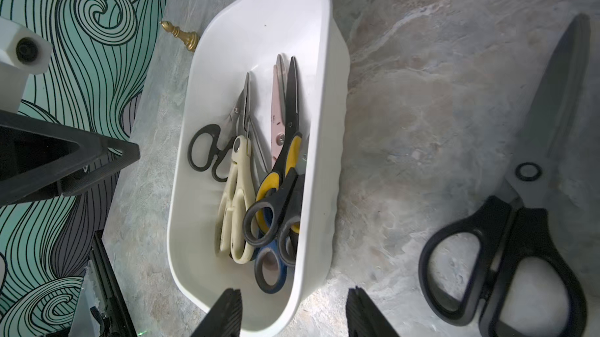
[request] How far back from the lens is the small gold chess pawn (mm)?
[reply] 354
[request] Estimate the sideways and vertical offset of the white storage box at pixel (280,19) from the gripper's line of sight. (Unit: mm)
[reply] 10 left, 116 up
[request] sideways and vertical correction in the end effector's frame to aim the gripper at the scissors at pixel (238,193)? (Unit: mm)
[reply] 52 left, 27 down
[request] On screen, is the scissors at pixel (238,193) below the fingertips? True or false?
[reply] false
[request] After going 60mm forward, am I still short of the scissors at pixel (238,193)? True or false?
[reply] true
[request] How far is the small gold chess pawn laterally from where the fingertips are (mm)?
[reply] 161 left
